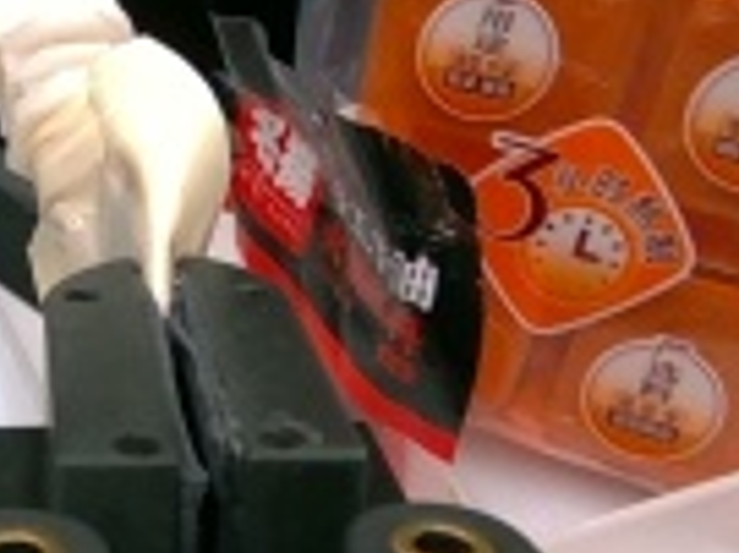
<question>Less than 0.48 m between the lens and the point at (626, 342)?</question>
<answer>Yep.</answer>
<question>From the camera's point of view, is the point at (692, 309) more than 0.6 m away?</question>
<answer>Nope.</answer>
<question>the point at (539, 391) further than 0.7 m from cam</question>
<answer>Nope.</answer>
